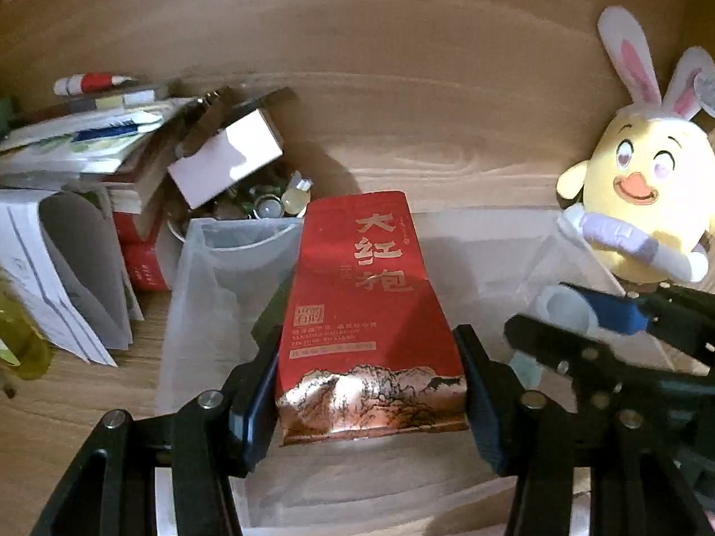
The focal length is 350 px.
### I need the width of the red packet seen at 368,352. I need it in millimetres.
Around 53 mm across.

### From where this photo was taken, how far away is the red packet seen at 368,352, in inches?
3.8 in.

